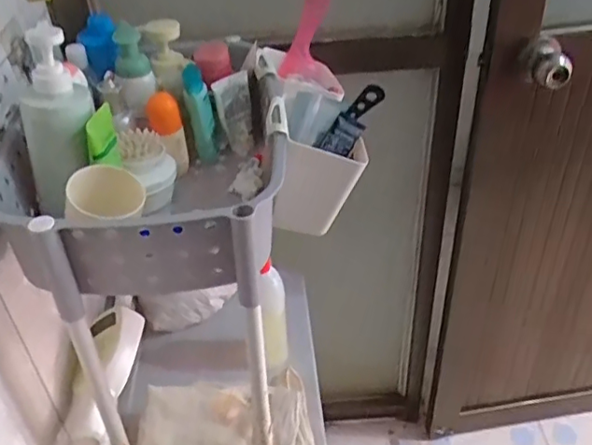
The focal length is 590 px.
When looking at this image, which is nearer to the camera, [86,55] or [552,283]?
[86,55]

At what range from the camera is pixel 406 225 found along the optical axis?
1.15m

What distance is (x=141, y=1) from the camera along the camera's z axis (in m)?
0.81

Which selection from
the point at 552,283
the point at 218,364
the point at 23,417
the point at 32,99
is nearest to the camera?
the point at 32,99

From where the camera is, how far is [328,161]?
0.62 m

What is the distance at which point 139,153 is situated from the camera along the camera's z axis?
0.69 meters

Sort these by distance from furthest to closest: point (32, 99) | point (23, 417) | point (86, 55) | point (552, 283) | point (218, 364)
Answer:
point (552, 283) > point (218, 364) > point (86, 55) > point (23, 417) > point (32, 99)

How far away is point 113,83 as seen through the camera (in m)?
0.72

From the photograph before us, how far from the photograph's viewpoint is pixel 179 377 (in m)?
0.92

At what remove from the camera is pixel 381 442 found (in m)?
1.41

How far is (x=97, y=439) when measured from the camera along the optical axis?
0.71m

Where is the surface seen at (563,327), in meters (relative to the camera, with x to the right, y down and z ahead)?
(0.623, 0.245, 1.375)

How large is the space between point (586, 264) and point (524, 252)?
13.3 centimetres

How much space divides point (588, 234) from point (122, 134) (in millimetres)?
935

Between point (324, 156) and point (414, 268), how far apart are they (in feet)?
2.31

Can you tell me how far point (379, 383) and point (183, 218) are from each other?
3.492 feet

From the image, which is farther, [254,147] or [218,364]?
[218,364]

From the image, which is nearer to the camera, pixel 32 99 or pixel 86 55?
pixel 32 99

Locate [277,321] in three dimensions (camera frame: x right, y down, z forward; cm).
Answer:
(-2.7, 14.7, 88.0)

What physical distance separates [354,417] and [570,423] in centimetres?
52.0

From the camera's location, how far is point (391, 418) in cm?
144.9

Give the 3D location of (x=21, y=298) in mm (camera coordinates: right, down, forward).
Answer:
(-304, 84, 652)

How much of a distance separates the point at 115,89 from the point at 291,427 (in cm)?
49.5
